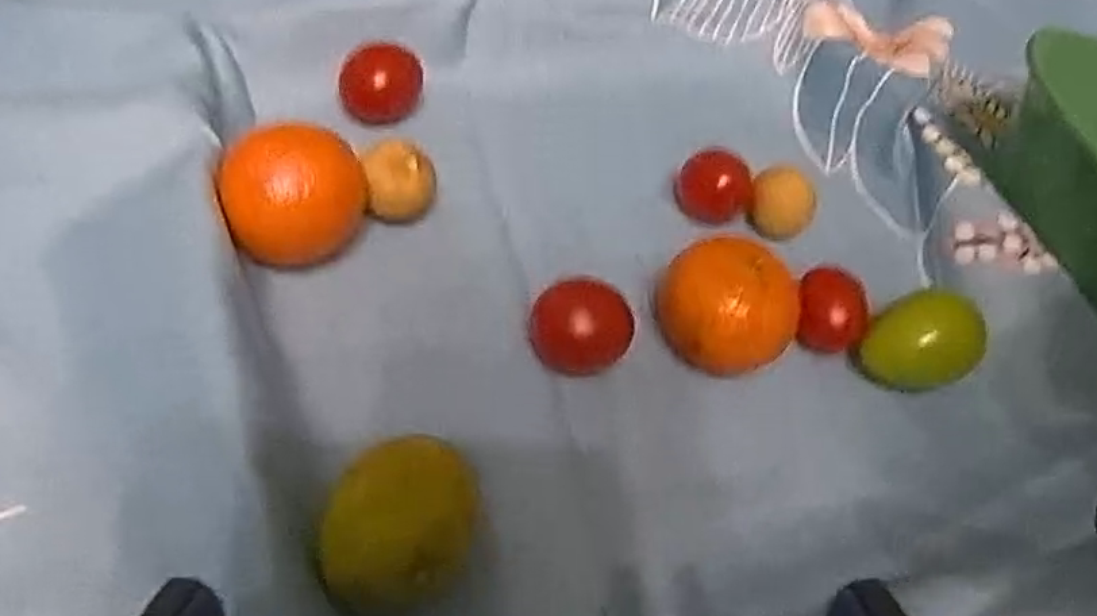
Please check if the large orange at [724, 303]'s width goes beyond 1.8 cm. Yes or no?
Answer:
yes
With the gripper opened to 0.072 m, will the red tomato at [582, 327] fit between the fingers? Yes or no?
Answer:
yes
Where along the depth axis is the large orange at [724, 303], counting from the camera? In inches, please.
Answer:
about 9.0 in
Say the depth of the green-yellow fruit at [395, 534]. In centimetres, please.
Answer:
about 16.8 cm
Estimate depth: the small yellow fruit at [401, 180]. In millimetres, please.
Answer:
about 253 mm
